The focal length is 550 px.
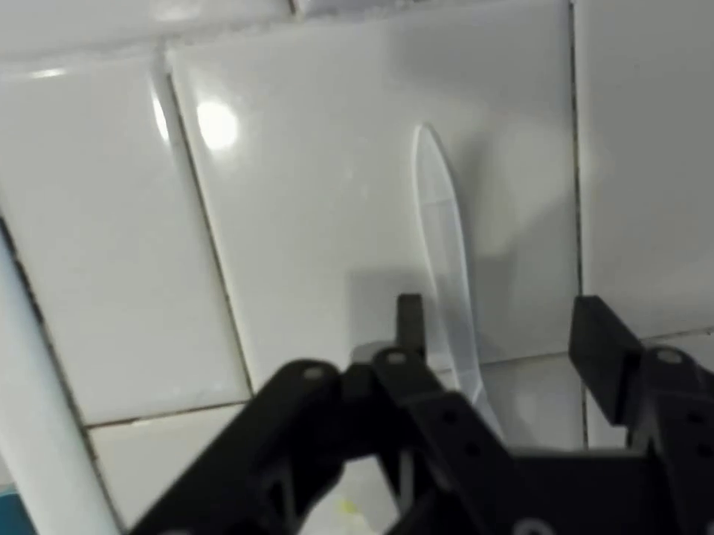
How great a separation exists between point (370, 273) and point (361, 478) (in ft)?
0.25

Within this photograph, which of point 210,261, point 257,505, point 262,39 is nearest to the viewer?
point 257,505

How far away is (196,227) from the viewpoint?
165 millimetres

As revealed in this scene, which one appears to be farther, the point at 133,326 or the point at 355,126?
the point at 133,326

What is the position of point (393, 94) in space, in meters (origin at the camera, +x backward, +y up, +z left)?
(-0.152, 0.048, -0.010)

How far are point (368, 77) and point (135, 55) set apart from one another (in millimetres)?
62

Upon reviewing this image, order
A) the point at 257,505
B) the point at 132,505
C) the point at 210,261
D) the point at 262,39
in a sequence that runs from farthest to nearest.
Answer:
the point at 132,505 → the point at 210,261 → the point at 262,39 → the point at 257,505

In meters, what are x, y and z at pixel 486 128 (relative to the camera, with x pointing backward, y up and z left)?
(-0.154, 0.040, -0.037)

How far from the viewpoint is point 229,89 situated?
15.2 centimetres

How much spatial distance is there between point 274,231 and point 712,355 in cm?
15.2

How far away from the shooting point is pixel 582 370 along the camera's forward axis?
158 millimetres

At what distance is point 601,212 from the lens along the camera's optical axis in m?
0.16

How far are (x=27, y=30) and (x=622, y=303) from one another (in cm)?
18.7

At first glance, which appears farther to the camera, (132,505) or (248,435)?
(132,505)

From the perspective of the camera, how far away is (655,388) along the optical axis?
10.3 cm

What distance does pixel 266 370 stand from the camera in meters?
0.18

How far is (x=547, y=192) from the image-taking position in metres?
0.16

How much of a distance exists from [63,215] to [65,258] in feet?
0.04

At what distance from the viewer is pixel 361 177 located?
15.9cm

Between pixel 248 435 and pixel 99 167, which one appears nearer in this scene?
pixel 248 435

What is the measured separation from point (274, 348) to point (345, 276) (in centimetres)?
3.3

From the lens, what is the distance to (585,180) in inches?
6.23

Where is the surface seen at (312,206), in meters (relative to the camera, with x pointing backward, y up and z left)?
(-0.162, 0.018, 0.013)
